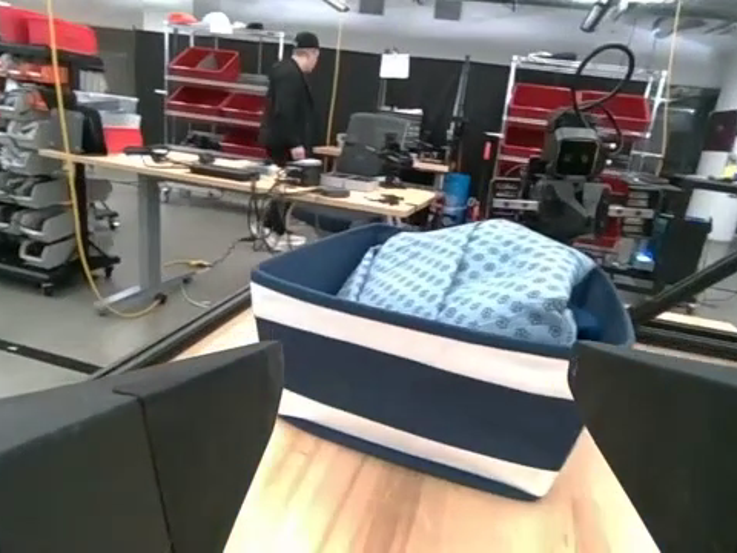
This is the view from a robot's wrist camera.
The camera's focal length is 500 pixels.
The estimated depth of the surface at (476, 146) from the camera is 4.257 metres.
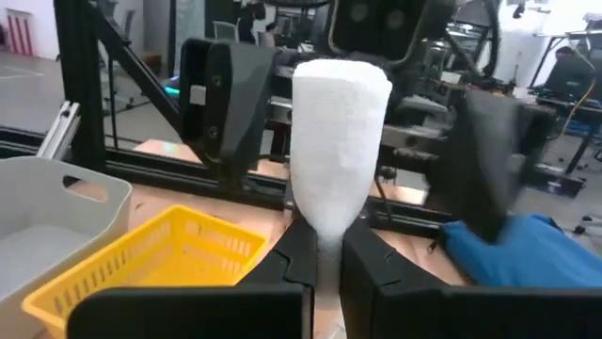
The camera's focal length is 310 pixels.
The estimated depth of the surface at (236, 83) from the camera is 0.112 metres.
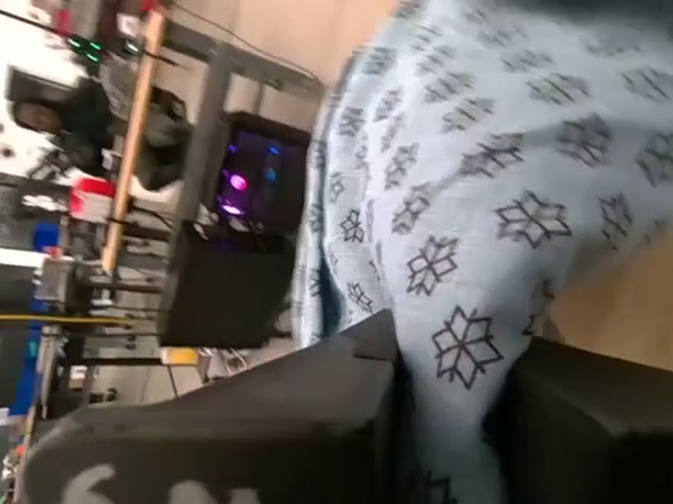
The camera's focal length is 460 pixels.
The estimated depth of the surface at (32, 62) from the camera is 3.119 metres.
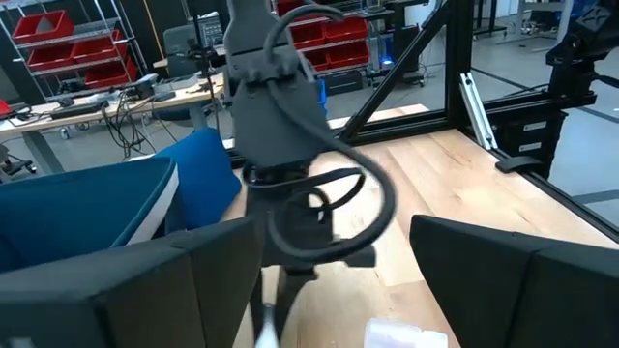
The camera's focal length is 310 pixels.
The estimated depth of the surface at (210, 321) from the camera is 0.061 metres.
